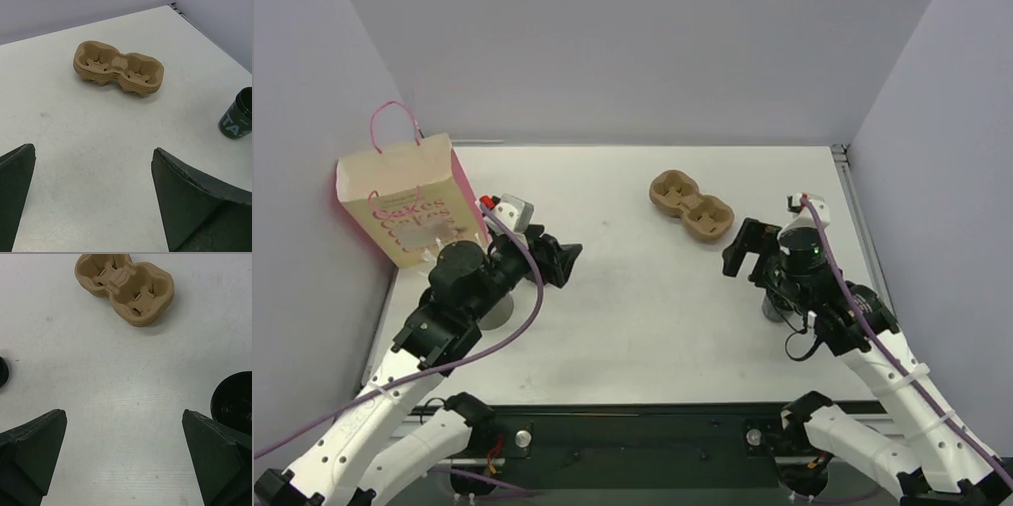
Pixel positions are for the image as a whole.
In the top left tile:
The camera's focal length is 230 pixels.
The gripper tips — how far from the lidless dark cup at (249, 112)?
Options: 65.2 cm | 96.9 cm | 144.0 cm | 43.9 cm
43.9 cm
